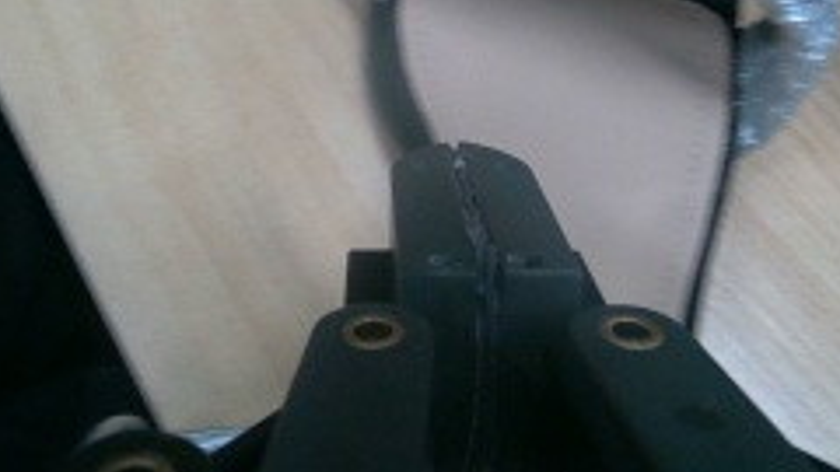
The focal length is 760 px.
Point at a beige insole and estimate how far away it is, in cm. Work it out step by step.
Location: (565, 64)
Edge pixels: (406, 69), (717, 175)
Span in pixels = sqrt((717 - 406)^2 + (175 - 69)^2) = 329 px
Physical span ≈ 7.5 cm
Depth = focal length * physical span / span in pixels = 760 * 7.5 / 329 = 17.3 cm
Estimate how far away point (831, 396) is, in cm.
16.3
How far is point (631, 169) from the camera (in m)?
0.172
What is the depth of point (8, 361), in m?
0.226
